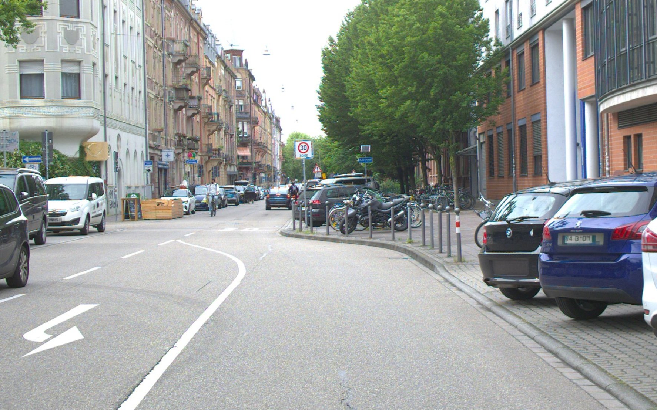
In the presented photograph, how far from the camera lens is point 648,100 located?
32462mm

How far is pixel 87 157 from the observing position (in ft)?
190

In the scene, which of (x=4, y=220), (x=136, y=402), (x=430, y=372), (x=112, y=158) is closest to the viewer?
(x=136, y=402)

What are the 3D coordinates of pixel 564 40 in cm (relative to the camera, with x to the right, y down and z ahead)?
(931, -645, 5000)

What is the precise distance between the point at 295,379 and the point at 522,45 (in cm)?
4878

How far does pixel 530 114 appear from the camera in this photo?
184 feet

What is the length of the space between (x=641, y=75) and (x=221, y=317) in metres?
20.0

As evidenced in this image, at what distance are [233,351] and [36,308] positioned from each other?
16.3 ft

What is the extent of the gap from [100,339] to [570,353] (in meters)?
4.50

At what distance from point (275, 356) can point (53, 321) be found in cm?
383

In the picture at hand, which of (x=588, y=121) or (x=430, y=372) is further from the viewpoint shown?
(x=588, y=121)

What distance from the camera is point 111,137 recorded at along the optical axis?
64.1 metres

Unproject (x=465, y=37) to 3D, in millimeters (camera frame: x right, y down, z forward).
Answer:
(5451, -6639, 50363)

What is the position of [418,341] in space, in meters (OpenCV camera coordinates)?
(0.84, 1.28, 11.92)

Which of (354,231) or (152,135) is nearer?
(354,231)

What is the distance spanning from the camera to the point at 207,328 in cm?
1306

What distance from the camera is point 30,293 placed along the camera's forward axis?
1770 centimetres

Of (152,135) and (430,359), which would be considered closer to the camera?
(430,359)

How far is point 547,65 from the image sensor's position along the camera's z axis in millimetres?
52896

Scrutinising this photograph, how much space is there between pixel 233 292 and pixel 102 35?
42.4m

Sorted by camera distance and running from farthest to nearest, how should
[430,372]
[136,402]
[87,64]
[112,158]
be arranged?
[112,158] > [87,64] > [430,372] > [136,402]

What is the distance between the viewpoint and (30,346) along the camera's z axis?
11681 mm

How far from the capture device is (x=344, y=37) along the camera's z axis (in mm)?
77824
